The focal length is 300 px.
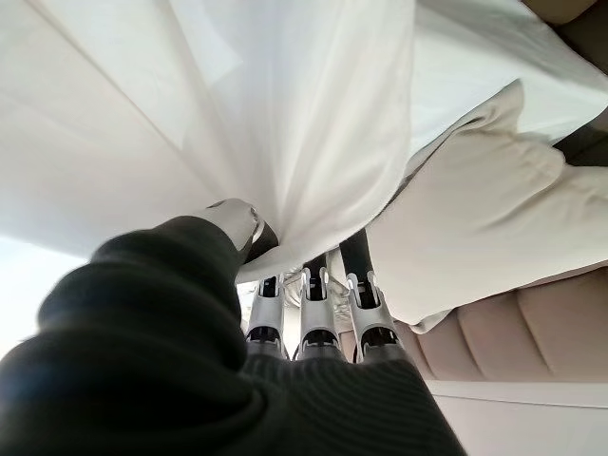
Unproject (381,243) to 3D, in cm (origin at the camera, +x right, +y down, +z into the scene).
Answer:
(20.0, 6.8, 61.2)

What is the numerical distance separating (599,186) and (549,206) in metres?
0.086

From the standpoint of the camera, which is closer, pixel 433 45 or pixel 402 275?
pixel 433 45

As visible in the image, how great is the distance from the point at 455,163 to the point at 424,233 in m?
0.145

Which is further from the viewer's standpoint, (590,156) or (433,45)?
(590,156)

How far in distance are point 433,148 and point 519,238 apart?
199 millimetres

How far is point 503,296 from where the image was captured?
0.682 metres

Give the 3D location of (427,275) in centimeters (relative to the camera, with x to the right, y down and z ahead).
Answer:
(29.3, 13.4, 61.8)

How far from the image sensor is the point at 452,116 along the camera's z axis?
418 mm

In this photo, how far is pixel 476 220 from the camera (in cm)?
48.6

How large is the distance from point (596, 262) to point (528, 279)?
0.094 m

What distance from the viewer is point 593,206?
455mm

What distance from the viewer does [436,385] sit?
0.868m

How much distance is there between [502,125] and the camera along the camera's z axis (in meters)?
0.433

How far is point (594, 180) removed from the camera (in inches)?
18.09

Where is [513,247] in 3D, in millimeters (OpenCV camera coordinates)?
(366, 59, 488)

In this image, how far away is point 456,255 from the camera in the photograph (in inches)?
21.58

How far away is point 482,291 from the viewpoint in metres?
0.605

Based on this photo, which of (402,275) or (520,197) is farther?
(402,275)

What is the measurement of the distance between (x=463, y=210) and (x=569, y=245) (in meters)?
0.158

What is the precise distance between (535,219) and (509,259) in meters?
0.083
